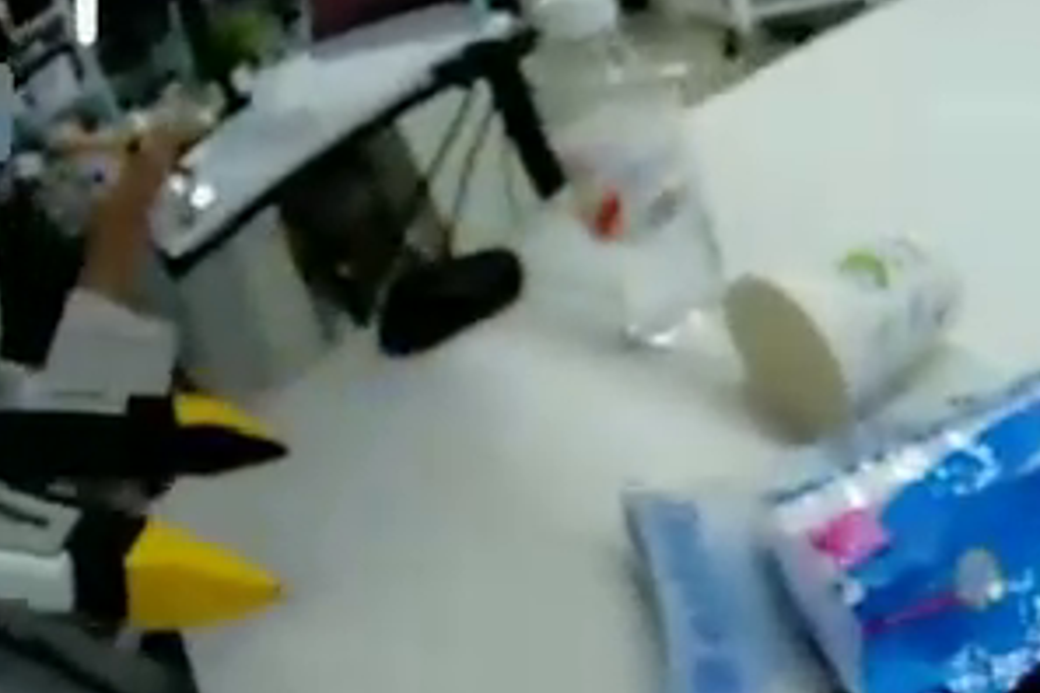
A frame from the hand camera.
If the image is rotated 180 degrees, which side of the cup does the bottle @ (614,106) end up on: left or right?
right

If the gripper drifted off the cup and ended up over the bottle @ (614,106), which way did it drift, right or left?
left

